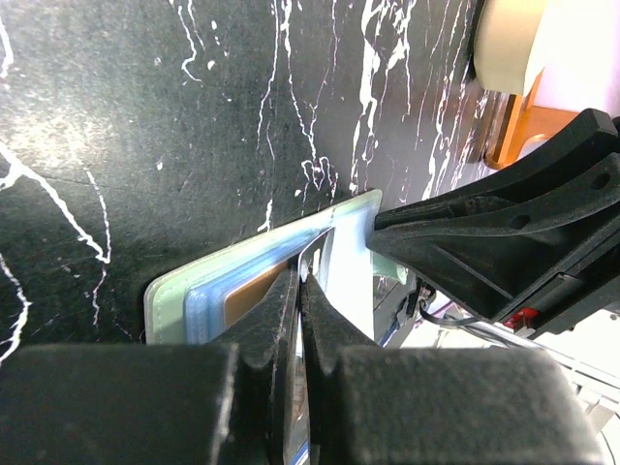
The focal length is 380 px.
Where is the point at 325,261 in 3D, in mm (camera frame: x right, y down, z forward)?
(11, 13, 187)

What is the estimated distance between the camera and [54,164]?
7.4 cm

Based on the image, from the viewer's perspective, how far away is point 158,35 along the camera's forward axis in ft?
0.273

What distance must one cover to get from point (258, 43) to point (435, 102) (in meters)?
0.194

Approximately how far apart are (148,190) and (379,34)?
0.421 ft

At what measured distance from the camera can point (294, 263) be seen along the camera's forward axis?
0.158 meters

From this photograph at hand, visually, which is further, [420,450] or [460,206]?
[460,206]

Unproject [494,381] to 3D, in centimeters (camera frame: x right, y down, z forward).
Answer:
(1.6, 1.3, 3.2)

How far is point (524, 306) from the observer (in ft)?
0.620

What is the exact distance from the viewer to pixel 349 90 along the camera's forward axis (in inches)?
6.32

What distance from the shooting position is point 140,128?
87 millimetres

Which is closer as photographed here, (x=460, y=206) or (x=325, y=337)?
(x=325, y=337)

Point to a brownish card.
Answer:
(254,296)

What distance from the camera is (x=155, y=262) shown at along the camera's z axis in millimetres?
104

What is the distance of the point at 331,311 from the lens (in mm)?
104

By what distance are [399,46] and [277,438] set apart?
184mm

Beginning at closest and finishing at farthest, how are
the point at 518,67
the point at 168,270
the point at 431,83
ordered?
the point at 168,270, the point at 431,83, the point at 518,67

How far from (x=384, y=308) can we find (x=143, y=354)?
328 mm
